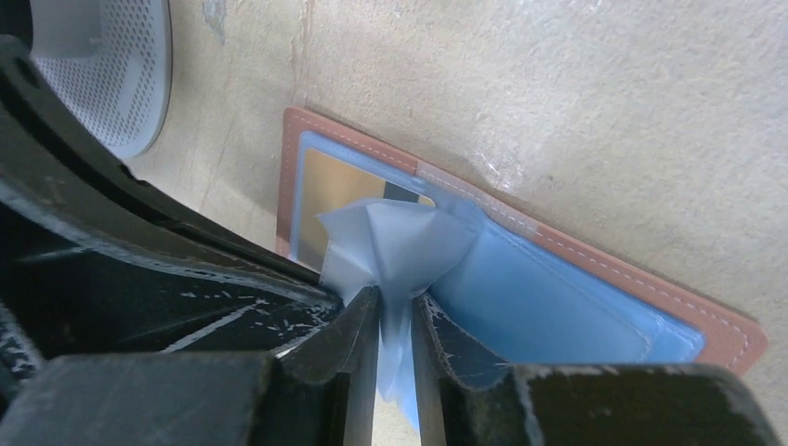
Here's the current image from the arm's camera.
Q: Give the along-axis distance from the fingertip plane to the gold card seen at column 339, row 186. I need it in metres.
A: The gold card seen at column 339, row 186: 0.04 m.
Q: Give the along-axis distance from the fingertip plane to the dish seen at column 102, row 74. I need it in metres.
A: The dish seen at column 102, row 74: 0.14 m.
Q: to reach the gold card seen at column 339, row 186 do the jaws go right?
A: no
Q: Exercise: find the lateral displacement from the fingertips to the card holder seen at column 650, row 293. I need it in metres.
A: Roughly 0.07 m to the right.
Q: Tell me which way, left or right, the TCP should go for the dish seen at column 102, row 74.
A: The answer is left.
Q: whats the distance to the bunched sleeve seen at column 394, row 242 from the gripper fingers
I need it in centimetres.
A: I estimate 3 cm.
